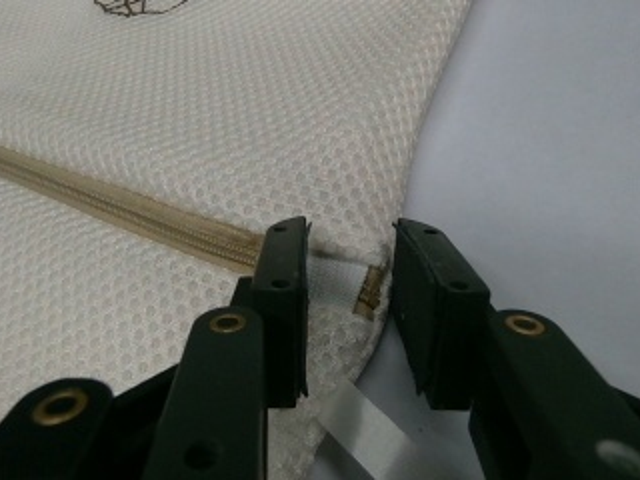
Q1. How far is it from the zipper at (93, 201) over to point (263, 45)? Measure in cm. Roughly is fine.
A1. About 9 centimetres.

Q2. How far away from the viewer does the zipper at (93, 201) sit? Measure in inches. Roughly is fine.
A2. About 5 inches.

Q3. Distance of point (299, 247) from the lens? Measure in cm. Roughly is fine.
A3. About 8 centimetres.

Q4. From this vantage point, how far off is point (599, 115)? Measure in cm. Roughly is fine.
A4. About 13 centimetres.

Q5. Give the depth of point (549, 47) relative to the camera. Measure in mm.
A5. About 144 millimetres.

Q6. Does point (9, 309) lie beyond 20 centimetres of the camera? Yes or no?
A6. No.

